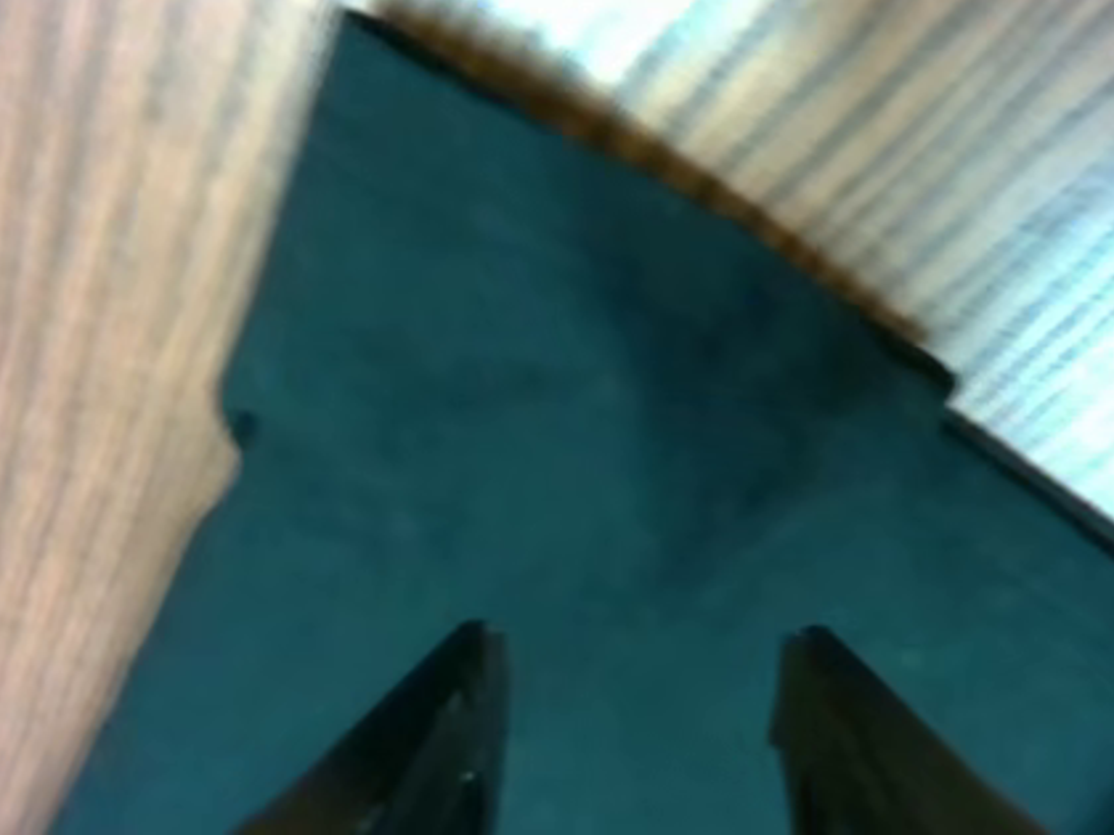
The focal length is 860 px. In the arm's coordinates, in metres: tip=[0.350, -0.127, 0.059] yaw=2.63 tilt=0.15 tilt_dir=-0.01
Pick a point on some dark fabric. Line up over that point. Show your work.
Dark fabric: at (598, 441)
Spot straight below the gripper: (689, 384)
Gap right in the image ~ -0.016 m
Gap up in the image ~ -0.014 m
Image right, in the arm's axes = (cos(yaw), sin(yaw)) = (cos(2.63), sin(2.63)) = (-0.872, 0.490)
Image up, in the arm's axes = (-sin(yaw), cos(yaw)) = (-0.490, -0.872)
Move = gap right * image right + gap up * image up = -0.016 * (-0.872, 0.490) + (-0.014) * (-0.490, -0.872) = (0.021, 0.004) m
Goal = tip + move = (0.350, -0.127) + (0.021, 0.004) = (0.371, -0.123) m
Length of the move = sqrt(0.021**2 + 0.004**2) = 0.021 m
Lined up before the move (within 0.02 m)? 0.021 >= 0.02, so no
